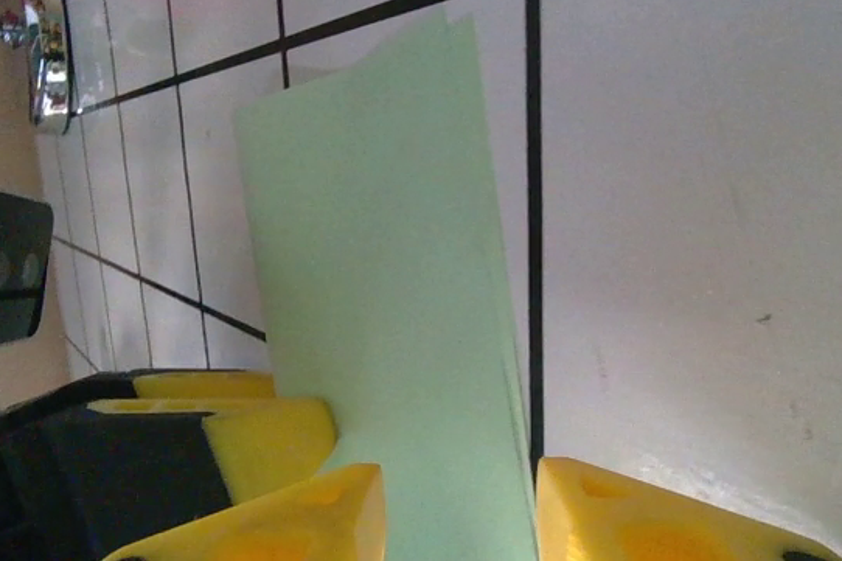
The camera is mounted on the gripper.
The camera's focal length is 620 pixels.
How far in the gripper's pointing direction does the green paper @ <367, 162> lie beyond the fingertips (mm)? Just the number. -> 89
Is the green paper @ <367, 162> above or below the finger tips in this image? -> above
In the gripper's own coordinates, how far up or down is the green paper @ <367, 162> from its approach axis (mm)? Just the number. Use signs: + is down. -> -25
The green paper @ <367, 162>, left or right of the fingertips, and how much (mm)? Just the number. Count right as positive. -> -22
